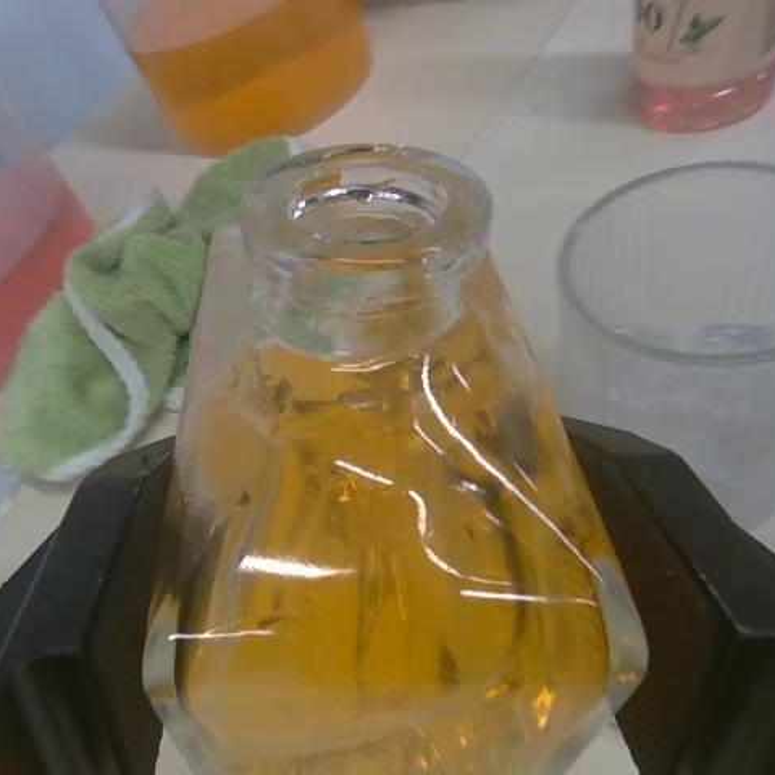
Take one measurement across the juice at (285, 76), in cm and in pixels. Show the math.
Physical span ≈ 14.5 cm
Edges: (144, 76), (364, 76)
Span in pixels = 364 - 144 = 220 px
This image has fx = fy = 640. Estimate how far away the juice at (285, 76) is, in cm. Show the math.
Depth = focal length · physical span / span in pixels = 640 · 14.5 / 220 = 42.2 cm
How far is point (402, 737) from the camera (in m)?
0.067
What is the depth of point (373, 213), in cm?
8.9
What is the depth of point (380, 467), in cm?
7.3
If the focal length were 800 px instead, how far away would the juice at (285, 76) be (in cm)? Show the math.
Depth = focal length · physical span / span in pixels = 800 · 14.5 / 220 = 52.7 cm
